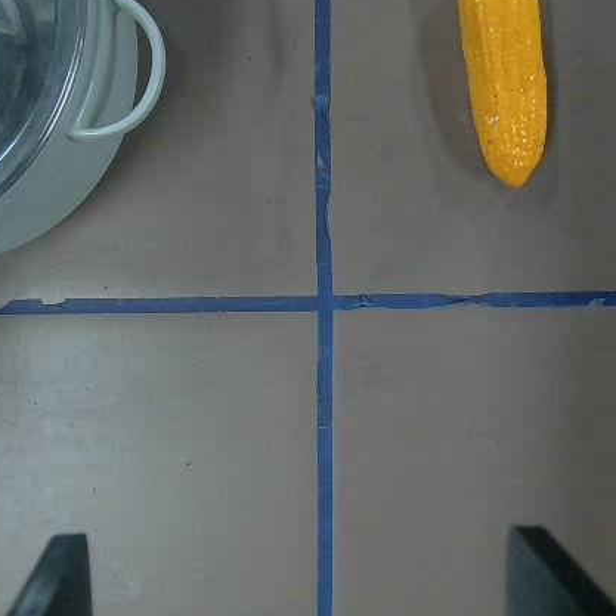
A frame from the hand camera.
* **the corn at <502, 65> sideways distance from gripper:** right: 14.2 cm
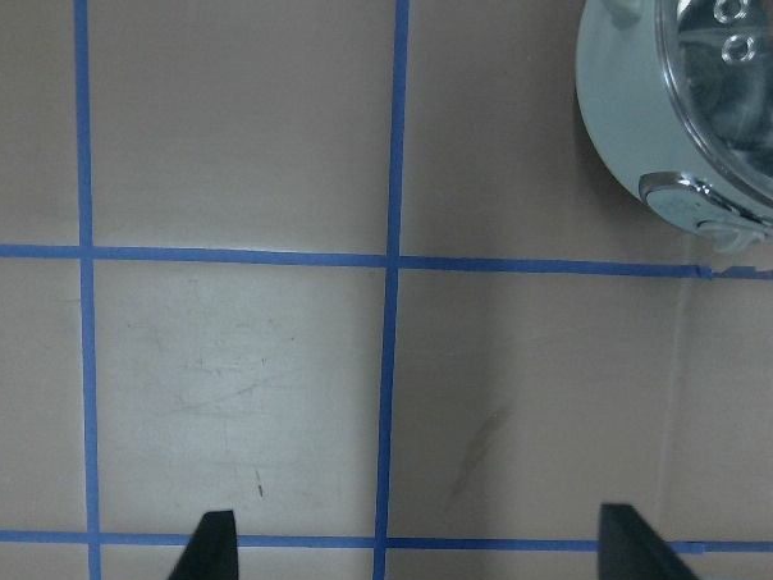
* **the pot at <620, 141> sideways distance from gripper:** right: 15.8 cm
